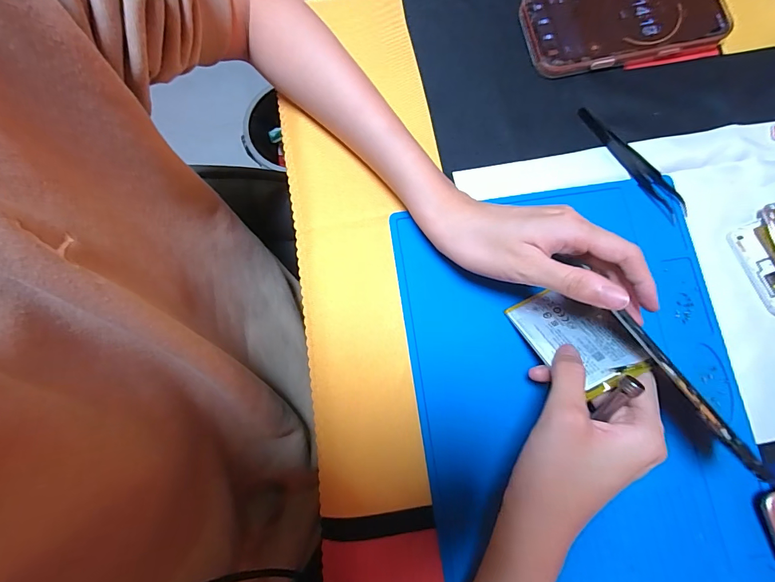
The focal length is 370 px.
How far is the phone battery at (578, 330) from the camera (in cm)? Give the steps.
Edges: (534, 295), (614, 386)
Actual size parallel to the image plane ≈ 8.2 cm
Size in the image = √((614 − 534)² + (386 − 295)²) = 121 px
Depth = focal length × actual size / size in the image = 370 × 8.2 / 121 = 25.1 cm
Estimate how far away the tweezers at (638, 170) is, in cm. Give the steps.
Edges: (577, 111), (684, 213)
Actual size parallel to the image plane ≈ 11.9 cm
Size in the image = √((684 − 577)² + (213 − 111)²) = 148 px
Depth = focal length × actual size / size in the image = 370 × 11.9 / 148 = 29.8 cm
